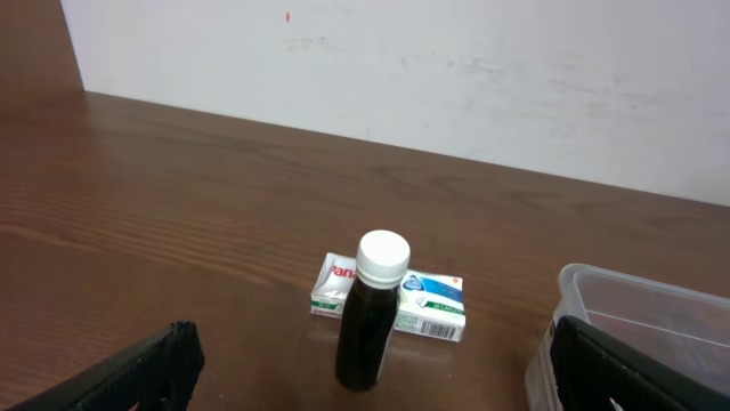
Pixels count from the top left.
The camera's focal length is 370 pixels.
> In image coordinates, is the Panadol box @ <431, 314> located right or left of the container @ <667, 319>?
left
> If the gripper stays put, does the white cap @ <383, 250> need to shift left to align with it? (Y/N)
Y
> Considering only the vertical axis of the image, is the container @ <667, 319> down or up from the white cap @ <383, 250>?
down
